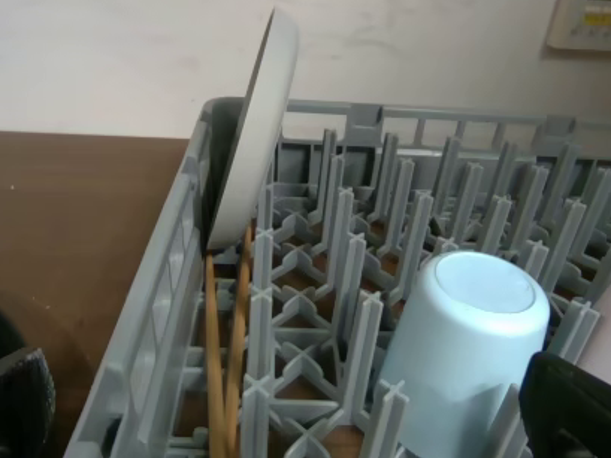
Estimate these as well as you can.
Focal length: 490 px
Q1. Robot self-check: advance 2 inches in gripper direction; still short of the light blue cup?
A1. yes

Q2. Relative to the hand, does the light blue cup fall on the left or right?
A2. right

